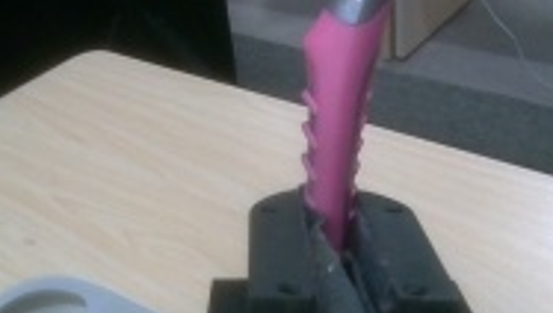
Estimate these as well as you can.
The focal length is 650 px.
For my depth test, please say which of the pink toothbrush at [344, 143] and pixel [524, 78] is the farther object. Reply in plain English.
The more distant is pixel [524, 78].
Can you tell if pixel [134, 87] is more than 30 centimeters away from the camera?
yes
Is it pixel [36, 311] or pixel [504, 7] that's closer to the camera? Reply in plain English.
Going with pixel [36, 311].
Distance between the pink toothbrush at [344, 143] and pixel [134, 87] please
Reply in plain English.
Looks like 47.2 centimeters.
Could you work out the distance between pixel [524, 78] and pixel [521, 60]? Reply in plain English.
Around 9.1 centimeters.
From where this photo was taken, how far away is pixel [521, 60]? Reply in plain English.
Depth: 173.8 centimeters.
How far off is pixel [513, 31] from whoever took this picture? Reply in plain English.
Close to 186.7 centimeters.
